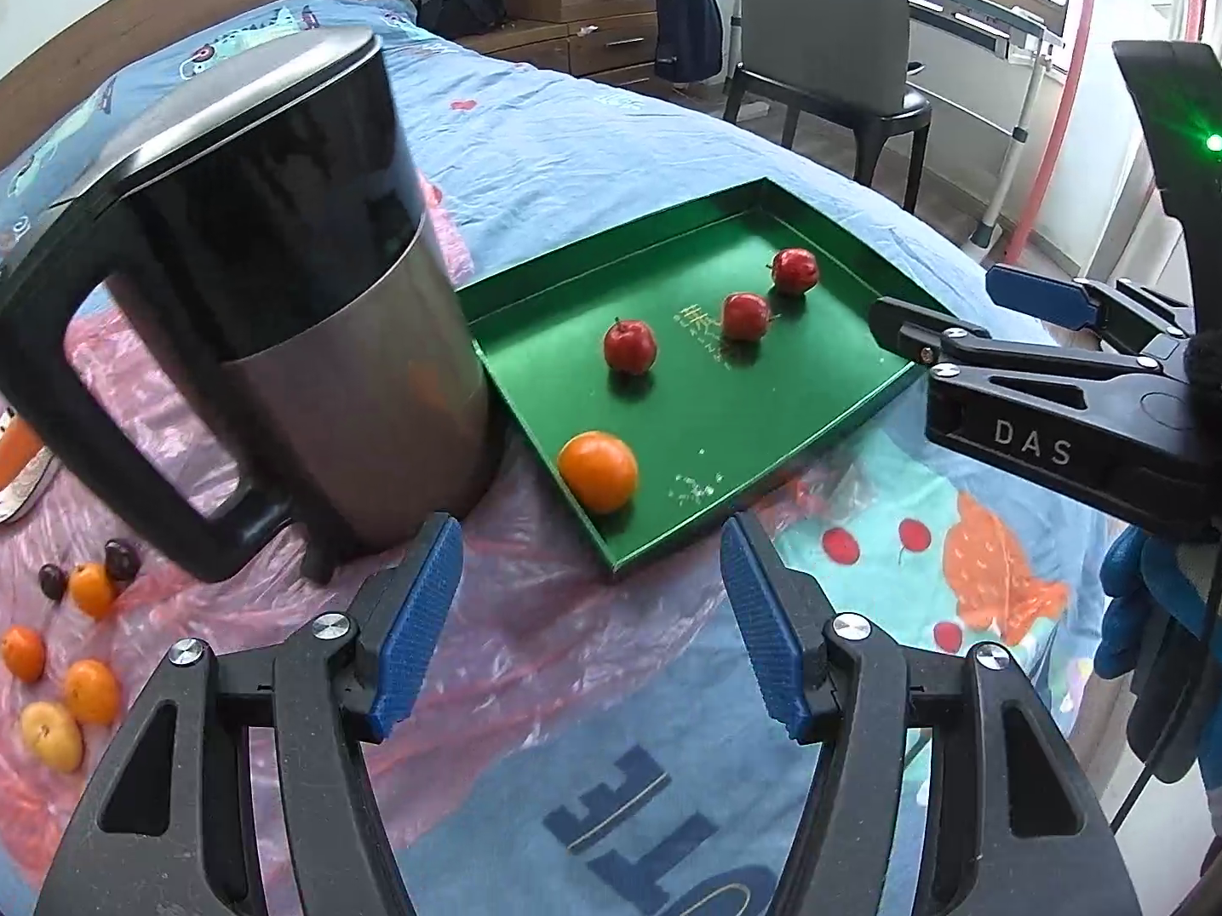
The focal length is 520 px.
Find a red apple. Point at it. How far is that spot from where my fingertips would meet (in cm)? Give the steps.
Where the fingertips would meet: at (585, 524), depth ≈ 13.1 cm
Red apple: at (628, 346), depth ≈ 30.8 cm
Forward = object depth − fingertip depth = 30.8 − 13.1 = 17.7 cm
Right of the fingertips ≈ 2.5 cm
Down from the fingertips ≈ -6.0 cm
Straight-line distance = √(forward² + right² + down²) = √(17.7² + 2.5² + (-6.0)²) = 18.9 cm
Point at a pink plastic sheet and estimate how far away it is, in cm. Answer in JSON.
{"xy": [543, 641], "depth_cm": 22.9}
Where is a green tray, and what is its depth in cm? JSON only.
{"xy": [719, 422], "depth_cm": 30.2}
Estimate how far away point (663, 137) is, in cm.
54.9
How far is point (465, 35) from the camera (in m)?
1.37
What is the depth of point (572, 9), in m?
1.39
